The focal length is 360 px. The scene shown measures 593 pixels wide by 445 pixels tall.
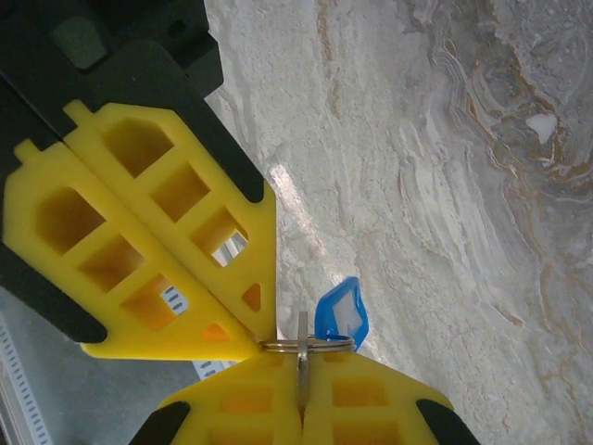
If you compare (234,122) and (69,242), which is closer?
(69,242)

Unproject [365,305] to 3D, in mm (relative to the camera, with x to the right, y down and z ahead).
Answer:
(63, 76, 335)

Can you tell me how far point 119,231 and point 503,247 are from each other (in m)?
0.293

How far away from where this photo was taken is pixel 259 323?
0.081 m

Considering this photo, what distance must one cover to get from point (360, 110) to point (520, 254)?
0.178m

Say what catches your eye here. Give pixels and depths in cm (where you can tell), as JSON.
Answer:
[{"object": "ring", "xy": [310, 345]}, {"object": "blue tag", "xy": [340, 315], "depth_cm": 11.1}]

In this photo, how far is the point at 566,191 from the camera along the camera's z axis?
0.872ft

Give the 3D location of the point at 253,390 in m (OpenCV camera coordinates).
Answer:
(-0.009, 0.033, 0.071)

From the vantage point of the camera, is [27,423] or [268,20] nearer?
[268,20]

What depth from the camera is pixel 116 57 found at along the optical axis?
0.067m

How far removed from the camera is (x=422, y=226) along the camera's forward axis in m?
0.311

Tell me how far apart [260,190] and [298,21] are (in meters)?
0.328

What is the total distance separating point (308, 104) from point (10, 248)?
1.032 feet

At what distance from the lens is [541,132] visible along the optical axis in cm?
27.0

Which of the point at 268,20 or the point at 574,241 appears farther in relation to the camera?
the point at 268,20

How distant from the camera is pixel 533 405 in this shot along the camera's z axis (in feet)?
0.926

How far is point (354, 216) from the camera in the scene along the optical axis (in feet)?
1.100

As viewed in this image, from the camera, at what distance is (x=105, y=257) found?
2.82 inches
